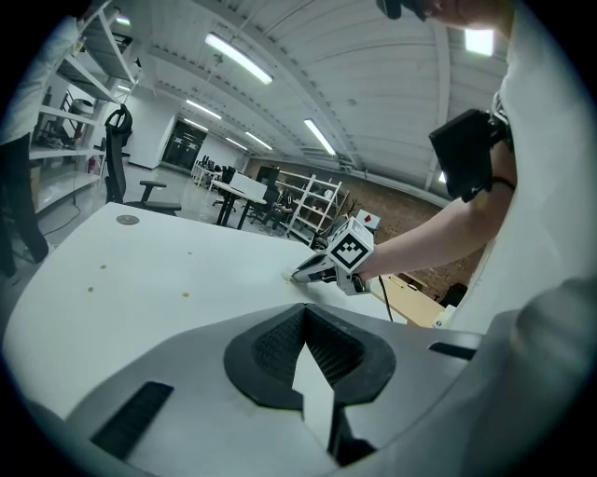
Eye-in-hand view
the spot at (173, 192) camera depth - 272 centimetres
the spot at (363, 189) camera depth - 383 centimetres
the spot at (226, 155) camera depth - 513 centimetres
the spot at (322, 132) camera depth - 254 centimetres
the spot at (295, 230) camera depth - 428 centimetres
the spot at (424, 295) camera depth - 100 centimetres
